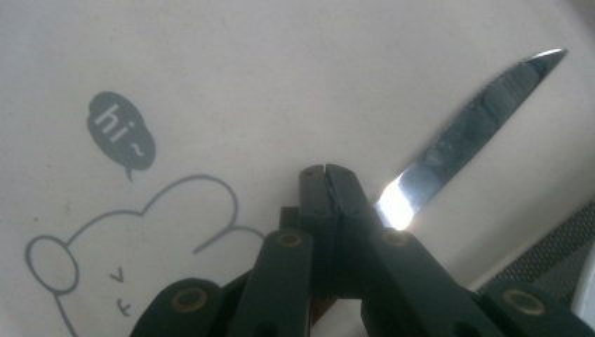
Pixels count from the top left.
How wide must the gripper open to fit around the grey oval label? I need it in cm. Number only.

1.9

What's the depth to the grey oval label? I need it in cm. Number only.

11.3

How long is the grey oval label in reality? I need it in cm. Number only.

3.3

